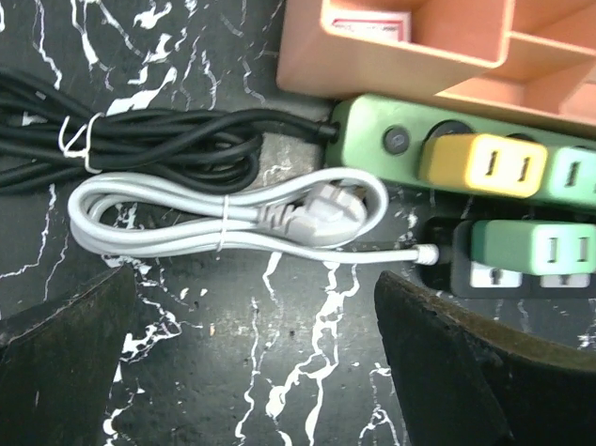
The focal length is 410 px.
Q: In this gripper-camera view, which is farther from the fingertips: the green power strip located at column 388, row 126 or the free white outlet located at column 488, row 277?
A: the free white outlet
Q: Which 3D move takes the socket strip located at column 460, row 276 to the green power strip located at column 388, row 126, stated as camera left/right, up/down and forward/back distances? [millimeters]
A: 46 mm left / 87 mm up / 11 mm back
